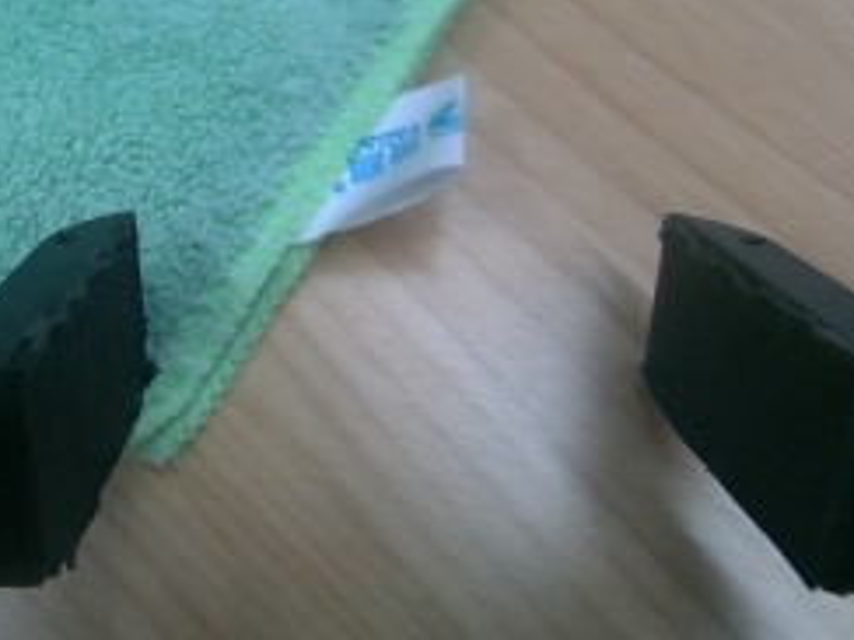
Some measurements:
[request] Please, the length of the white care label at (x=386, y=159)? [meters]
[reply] 0.03 m
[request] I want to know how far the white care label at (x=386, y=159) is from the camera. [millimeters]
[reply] 98 mm
